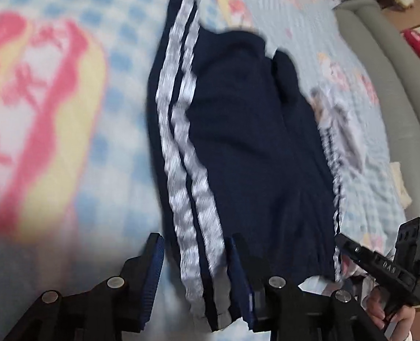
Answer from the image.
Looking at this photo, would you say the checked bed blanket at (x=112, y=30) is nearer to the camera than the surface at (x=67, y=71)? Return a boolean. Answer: False
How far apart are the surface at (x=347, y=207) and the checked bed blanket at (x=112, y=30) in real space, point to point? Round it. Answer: 41 cm.
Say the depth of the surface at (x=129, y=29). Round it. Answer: 13 cm.
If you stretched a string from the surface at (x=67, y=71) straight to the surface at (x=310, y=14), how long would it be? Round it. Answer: 95 cm.
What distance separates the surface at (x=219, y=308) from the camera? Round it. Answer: 11 cm.
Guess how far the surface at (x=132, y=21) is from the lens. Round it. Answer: 13 cm.
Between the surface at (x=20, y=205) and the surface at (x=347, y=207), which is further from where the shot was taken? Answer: The surface at (x=347, y=207).
